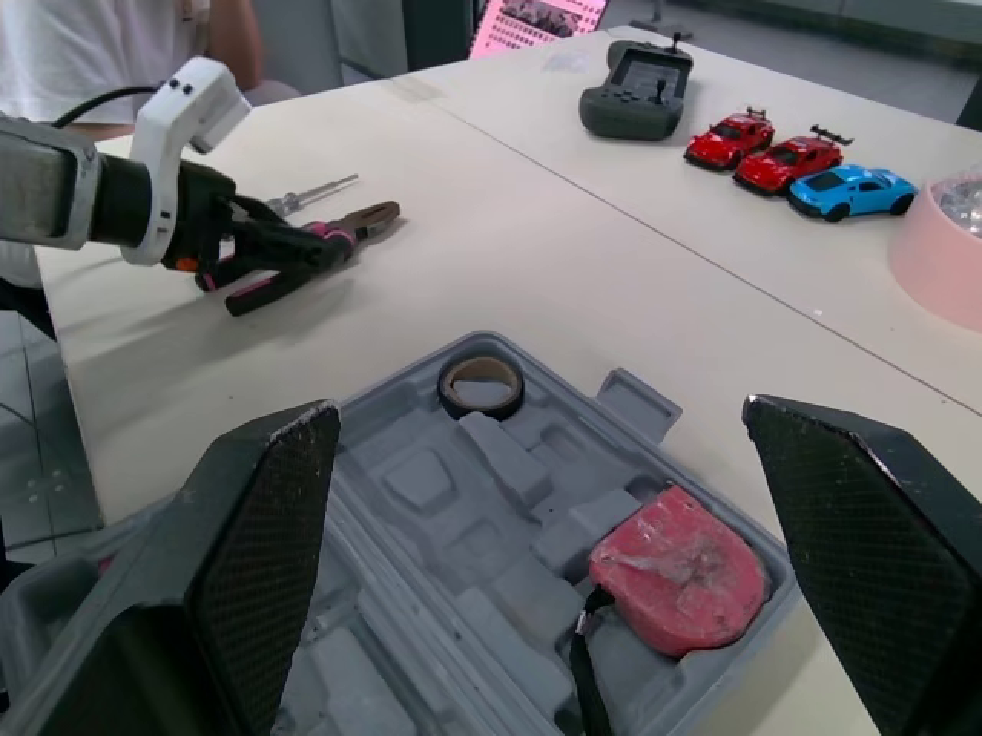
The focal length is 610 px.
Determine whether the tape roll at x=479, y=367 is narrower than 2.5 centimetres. No
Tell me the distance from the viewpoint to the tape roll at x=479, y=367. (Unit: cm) About 32.9 centimetres
